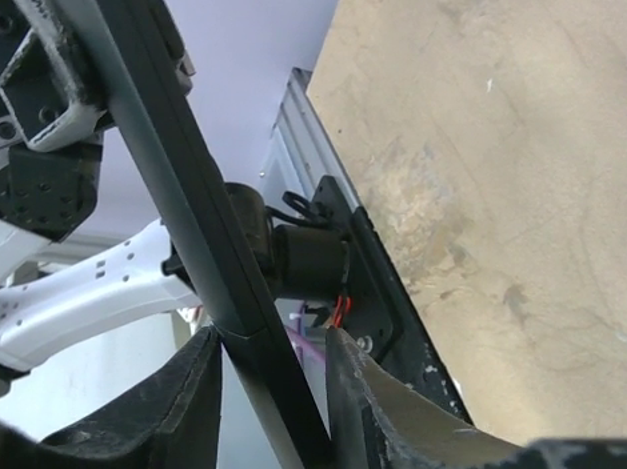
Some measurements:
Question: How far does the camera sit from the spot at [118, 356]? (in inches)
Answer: 90.2 inches from the camera.

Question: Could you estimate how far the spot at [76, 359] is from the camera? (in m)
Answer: Roughly 2.360 metres from the viewpoint.

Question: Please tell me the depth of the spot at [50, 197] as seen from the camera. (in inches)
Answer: 11.6 inches or so.

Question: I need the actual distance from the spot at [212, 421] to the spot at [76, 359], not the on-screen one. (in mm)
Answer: The distance is about 2552 millimetres.

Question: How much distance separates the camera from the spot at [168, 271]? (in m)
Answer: 0.375 metres.

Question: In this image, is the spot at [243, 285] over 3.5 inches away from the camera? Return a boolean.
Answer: True

